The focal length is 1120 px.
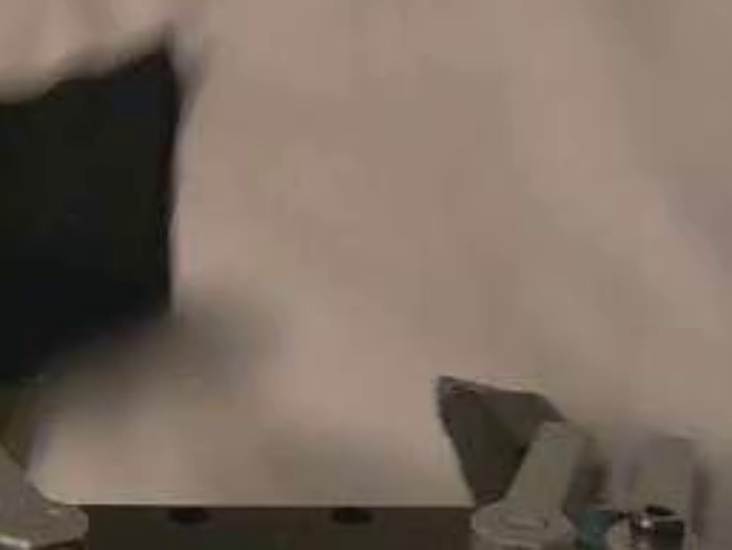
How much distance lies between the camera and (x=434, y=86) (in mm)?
328

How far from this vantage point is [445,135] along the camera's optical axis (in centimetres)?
31.4

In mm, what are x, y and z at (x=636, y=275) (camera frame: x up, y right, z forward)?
(1, 61, 271)

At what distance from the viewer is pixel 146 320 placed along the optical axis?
28.6 cm

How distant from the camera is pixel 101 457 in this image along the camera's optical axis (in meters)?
0.264

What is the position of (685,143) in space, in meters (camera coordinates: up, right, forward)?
(0.033, 0.078, 0.292)

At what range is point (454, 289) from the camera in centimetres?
27.9

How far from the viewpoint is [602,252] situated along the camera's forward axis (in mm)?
277

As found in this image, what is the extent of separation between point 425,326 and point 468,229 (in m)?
0.031

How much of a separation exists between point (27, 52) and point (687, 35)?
223mm

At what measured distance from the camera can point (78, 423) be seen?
0.270 metres

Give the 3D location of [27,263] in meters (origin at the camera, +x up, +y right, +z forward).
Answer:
(0.003, -0.087, 0.279)

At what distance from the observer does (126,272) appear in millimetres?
289

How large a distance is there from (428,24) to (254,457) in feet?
0.512

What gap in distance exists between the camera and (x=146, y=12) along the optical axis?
15.24 inches

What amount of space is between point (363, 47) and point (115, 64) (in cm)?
8.5

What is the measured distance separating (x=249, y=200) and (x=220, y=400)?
0.067m

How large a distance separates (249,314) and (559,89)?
106 millimetres
